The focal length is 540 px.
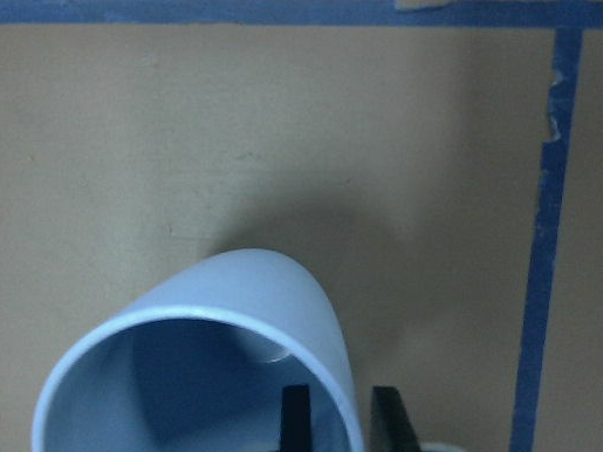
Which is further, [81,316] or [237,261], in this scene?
[81,316]

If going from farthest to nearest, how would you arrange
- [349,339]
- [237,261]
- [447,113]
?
[349,339] → [447,113] → [237,261]

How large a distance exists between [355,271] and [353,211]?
0.98 inches

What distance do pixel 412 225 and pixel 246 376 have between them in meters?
0.092

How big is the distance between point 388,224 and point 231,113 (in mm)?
76

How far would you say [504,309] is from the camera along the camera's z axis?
222 millimetres

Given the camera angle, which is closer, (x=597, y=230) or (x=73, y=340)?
(x=597, y=230)

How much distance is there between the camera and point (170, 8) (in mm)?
207

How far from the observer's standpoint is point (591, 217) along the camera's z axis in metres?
0.212

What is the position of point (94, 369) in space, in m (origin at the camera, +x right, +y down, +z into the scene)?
(-0.056, 0.038, 0.145)

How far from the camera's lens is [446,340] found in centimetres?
22.6

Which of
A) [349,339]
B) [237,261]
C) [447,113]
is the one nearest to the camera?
[237,261]

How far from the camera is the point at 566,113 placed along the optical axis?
20.5 cm

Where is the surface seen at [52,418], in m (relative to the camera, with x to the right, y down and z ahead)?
(-0.060, 0.047, 0.131)

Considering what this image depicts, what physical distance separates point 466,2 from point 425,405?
162mm

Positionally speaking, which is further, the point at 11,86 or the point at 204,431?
the point at 11,86

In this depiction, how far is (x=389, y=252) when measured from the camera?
0.722 feet

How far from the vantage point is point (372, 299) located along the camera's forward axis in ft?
0.737

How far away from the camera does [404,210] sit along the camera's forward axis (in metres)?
0.216

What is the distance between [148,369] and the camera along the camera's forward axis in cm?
18.5

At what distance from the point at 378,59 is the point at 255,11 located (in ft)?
0.164

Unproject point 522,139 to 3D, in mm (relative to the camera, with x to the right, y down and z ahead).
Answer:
(84, -33, 208)

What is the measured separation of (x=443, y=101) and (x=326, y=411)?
0.397ft
